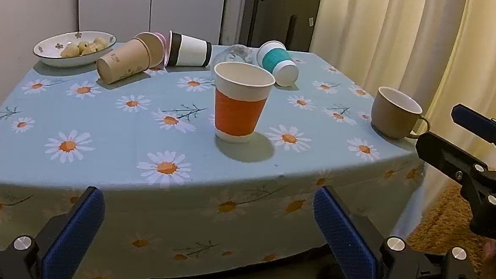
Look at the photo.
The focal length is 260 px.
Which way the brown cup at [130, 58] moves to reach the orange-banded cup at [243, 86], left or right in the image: right.
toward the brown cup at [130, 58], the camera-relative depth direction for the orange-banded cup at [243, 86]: farther
